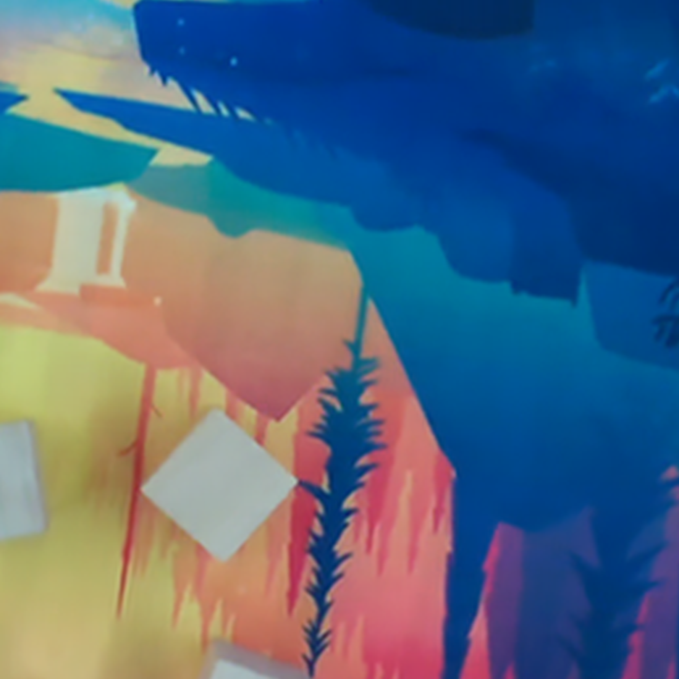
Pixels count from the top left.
width of the block seen at <218, 488>?
Options: 3 centimeters | 5 centimeters
3 centimeters
